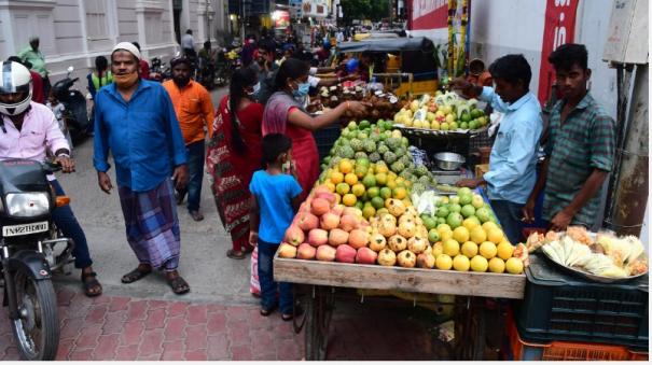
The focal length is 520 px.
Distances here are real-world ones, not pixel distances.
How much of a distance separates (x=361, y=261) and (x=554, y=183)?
5.11 feet

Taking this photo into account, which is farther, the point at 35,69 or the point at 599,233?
the point at 35,69

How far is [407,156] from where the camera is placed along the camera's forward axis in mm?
4363

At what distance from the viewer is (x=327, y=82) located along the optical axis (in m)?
8.02

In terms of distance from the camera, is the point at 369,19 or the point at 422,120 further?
the point at 369,19

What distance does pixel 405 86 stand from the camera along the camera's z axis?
9633mm

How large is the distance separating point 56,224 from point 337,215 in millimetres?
2356

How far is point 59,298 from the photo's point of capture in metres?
4.18

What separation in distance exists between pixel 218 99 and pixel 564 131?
43.8 ft

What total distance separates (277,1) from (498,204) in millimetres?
46994

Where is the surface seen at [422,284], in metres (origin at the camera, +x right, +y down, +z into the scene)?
(0.51, 0.53, 2.70)

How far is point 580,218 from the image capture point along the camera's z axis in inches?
132

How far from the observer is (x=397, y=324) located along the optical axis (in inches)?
152

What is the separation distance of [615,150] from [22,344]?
4.19 meters

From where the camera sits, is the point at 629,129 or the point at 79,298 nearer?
the point at 629,129

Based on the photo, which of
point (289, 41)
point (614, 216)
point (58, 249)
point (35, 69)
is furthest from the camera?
point (289, 41)

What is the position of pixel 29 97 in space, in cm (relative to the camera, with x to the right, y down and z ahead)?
(-202, -58, 353)

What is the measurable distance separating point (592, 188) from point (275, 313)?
2.38 m

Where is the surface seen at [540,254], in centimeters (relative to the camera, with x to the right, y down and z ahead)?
(118, 40, 284)

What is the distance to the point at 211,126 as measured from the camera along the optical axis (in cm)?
535

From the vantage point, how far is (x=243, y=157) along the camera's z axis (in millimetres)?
4684

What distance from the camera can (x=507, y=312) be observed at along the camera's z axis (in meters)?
2.92

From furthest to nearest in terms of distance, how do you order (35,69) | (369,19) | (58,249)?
(369,19), (35,69), (58,249)
